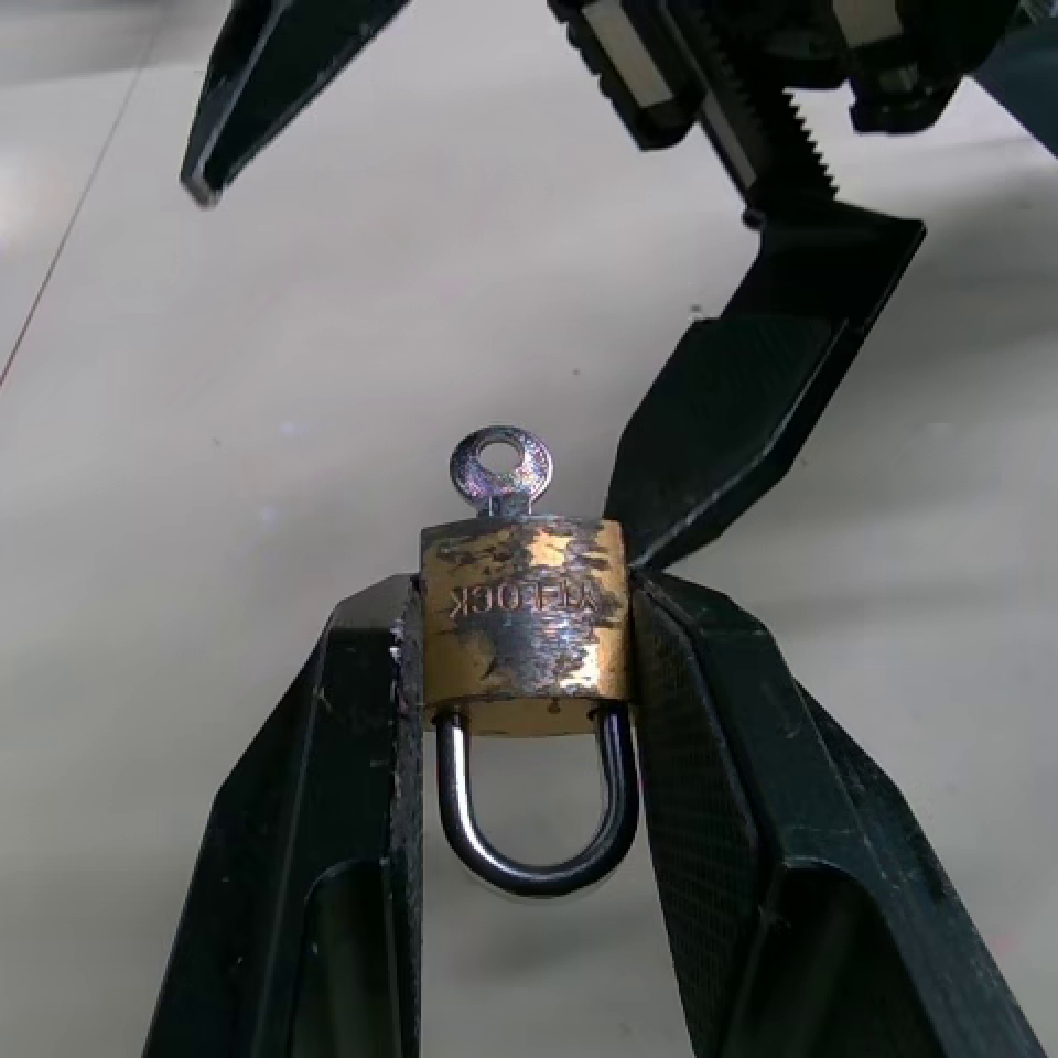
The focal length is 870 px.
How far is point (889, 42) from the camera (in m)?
0.11
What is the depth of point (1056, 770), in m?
0.17
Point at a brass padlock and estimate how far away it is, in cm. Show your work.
Location: (525, 622)
Endpoints: (519, 430), (535, 894)
Apparent size = sqrt((535 - 519)^2 + (894 - 430)^2) = 464 px
Real size ≈ 5.3 cm
Distance from the camera = focal length * real size / apparent size = 870 * 5.3 / 464 = 9.9 cm
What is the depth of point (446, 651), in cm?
9.3
